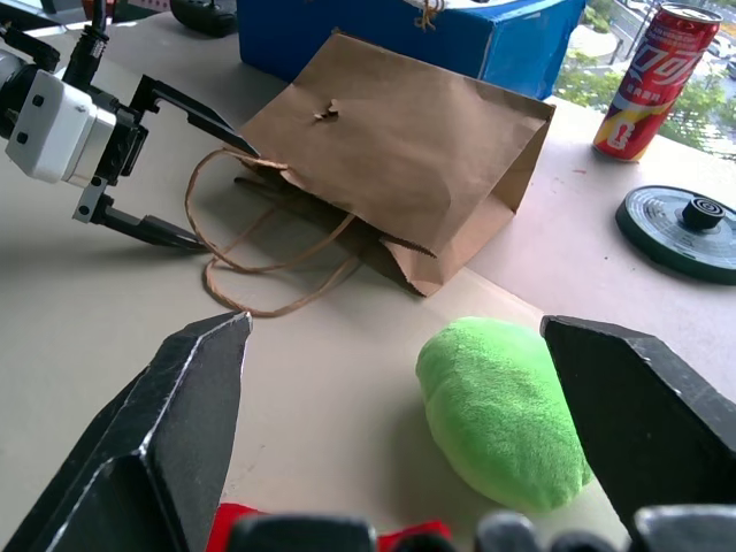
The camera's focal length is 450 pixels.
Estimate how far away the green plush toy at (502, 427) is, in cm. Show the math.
True size: about 9.2 cm
Endpoints: (464, 319), (532, 510)
Apparent size = sqrt((532 - 464)^2 + (510 - 319)^2) = 203 px
Distance from the camera = focal length * true size / apparent size = 450 * 9.2 / 203 = 20.4 cm
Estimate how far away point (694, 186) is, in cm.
46.5
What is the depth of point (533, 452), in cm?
18.9
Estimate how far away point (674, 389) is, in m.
0.065
